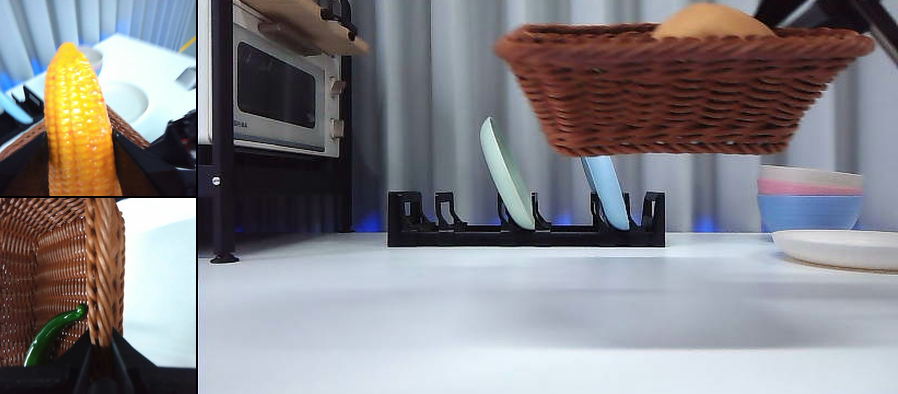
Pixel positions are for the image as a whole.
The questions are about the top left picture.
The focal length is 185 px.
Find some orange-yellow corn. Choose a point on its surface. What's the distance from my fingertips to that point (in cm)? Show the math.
Where the fingertips would meet: pixel (80, 135), depth ≈ 13.3 cm
Orange-yellow corn: pixel (77, 122), depth ≈ 11.0 cm
Forward = object depth - fingertip depth = 11.0 - 13.3 = -2.3 cm
Right of the fingertips ≈ -0.2 cm
Down from the fingertips ≈ -1.2 cm
Total distance = sqrt(forward^2 + right^2 + down^2) = sqrt((-2.3)^2 + (-0.2)^2 + (-1.2)^2) = 2.6 cm
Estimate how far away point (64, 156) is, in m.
0.110
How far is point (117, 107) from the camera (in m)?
0.640
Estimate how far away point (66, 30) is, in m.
0.821
